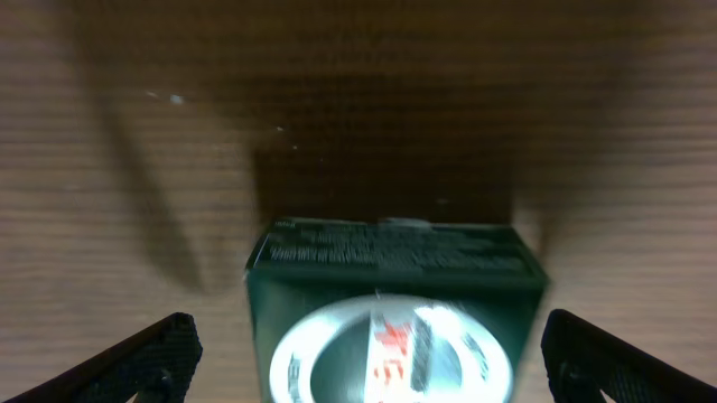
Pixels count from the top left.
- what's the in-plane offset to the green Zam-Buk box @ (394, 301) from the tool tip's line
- That's 0.8 cm to the right and 2.2 cm up.
